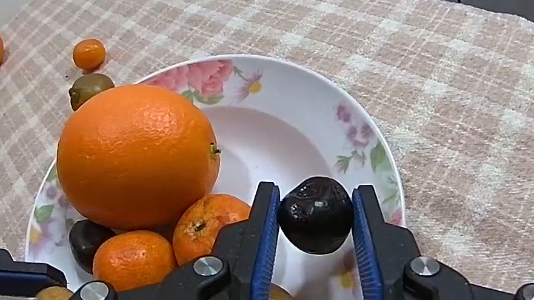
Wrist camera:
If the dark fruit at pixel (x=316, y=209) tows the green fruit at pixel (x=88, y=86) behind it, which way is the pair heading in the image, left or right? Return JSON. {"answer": "right"}
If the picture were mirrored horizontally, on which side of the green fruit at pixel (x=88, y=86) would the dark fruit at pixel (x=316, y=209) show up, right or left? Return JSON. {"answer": "left"}
